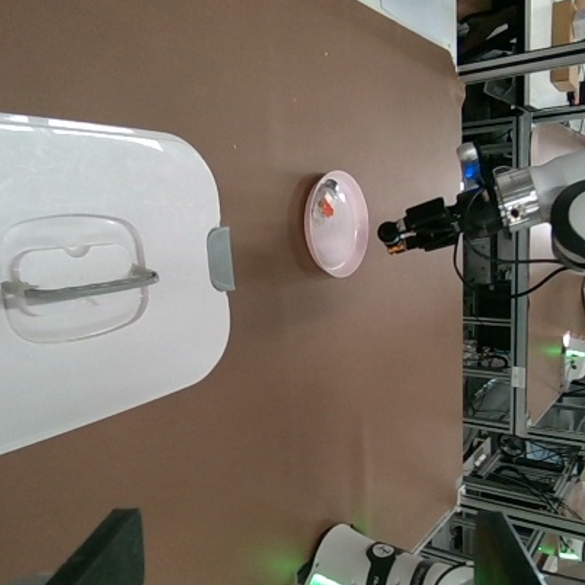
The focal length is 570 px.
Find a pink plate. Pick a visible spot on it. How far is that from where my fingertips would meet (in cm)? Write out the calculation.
Where the fingertips would meet: at (308, 542), depth ≈ 16.4 cm
Pink plate: at (336, 210), depth ≈ 98.1 cm
Forward = object depth − fingertip depth = 98.1 − 16.4 = 81.7 cm
Right of the fingertips ≈ -0.1 cm
Down from the fingertips ≈ -26.9 cm
Total distance = √(forward² + right² + down²) = √(81.7² + (-0.1)² + (-26.9)²) = 86.0 cm
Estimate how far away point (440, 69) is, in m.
1.326
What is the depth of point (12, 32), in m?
0.530
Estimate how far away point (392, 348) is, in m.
1.209
